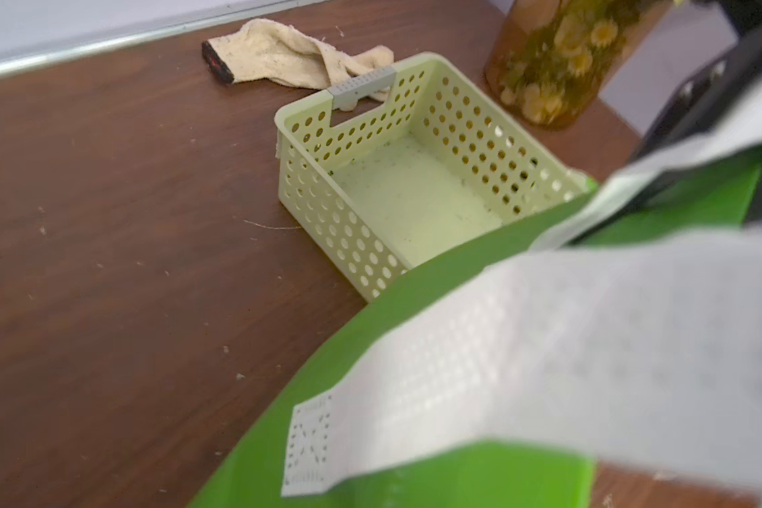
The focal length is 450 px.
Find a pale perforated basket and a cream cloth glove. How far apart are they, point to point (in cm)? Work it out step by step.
Pale perforated basket: pixel (397, 182), depth ≈ 47.4 cm
Cream cloth glove: pixel (271, 50), depth ≈ 50.7 cm
Difference in the image plane ≈ 20.1 cm
Depth difference = 50.7 − 47.4 = 3.3 cm
Total distance = √(difference in the image plane² + depth difference²) = √(20.1² + 3.3²) = 20.4 cm
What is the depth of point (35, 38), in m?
0.45
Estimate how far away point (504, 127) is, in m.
0.44
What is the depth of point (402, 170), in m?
0.48
